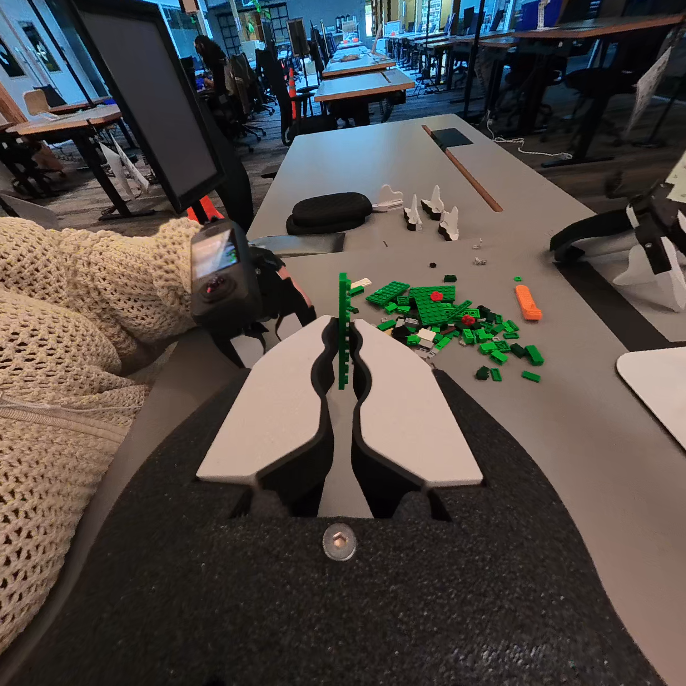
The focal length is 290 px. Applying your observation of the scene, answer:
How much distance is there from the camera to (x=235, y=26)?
4944 mm

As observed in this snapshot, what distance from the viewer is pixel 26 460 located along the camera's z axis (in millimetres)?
215

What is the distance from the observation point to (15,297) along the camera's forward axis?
0.28 metres

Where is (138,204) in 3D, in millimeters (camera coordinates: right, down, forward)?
(-2215, -1501, 3112)

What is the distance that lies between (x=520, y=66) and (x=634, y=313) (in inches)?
173.19

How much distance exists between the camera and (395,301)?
0.42 metres

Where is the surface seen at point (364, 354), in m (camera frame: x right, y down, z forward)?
(0.008, 0.004, 0.102)

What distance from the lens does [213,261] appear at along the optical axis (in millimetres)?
202

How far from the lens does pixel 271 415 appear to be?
0.255 feet

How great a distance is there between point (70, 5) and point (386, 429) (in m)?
0.73

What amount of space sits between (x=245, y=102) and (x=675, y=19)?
172.52 inches

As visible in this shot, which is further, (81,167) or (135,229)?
(81,167)

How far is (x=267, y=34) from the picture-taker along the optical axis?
278.5 centimetres

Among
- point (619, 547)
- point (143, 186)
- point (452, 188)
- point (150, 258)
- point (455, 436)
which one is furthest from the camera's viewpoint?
point (143, 186)

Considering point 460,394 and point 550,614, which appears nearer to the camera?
point 550,614

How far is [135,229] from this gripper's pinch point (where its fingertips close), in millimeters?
3358

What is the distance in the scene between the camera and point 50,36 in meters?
3.99

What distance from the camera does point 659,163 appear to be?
90.82 inches

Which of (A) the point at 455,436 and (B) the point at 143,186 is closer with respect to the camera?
(A) the point at 455,436

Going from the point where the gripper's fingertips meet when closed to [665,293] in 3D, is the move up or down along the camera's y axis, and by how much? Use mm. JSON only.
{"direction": "up", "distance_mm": 50}

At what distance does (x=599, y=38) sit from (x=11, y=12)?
695.8cm

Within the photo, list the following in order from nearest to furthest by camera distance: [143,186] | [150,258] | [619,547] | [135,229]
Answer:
[619,547]
[150,258]
[135,229]
[143,186]

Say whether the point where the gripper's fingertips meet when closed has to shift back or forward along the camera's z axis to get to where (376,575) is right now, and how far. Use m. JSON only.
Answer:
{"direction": "back", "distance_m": 0.098}

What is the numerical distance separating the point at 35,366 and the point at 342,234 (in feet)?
1.73

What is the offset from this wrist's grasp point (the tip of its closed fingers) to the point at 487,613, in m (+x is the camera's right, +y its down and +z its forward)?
(0.021, 0.049, -0.101)

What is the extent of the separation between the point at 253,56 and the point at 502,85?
13.508 ft

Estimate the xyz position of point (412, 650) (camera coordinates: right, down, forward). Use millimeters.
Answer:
(9, 41, 39)
